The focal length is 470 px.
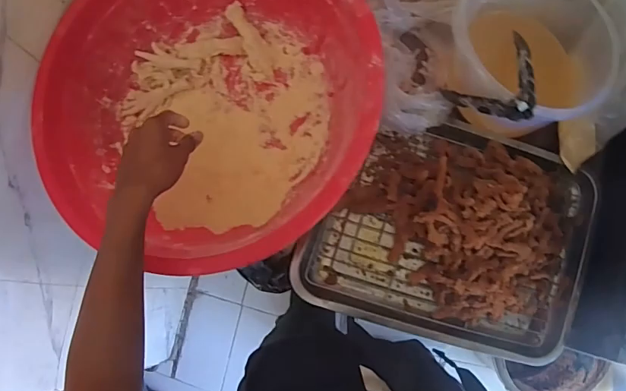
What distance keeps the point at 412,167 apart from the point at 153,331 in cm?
86.1

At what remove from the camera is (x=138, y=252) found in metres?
0.432

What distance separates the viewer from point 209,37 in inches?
26.59

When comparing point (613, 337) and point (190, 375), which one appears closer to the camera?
point (613, 337)

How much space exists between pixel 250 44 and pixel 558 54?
450 mm

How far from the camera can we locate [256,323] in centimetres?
129.5

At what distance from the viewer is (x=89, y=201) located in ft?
1.768

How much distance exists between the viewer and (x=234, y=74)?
0.667 meters

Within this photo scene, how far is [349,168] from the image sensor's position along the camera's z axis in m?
0.479

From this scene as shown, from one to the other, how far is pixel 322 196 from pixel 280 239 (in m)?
0.061

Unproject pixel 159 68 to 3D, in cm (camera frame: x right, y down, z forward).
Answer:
(-23.2, -18.7, 65.5)

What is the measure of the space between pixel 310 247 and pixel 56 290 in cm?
43.3

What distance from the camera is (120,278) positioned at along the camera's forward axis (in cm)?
40.0

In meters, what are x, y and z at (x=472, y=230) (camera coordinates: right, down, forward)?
(0.194, 0.044, 0.547)

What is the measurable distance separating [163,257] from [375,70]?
0.301 m

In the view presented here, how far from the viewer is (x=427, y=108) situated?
0.586 metres

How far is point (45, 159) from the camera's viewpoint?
1.692 ft

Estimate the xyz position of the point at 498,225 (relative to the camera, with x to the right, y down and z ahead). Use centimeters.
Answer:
(22.4, 3.8, 53.5)

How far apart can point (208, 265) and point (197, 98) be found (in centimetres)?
29.7
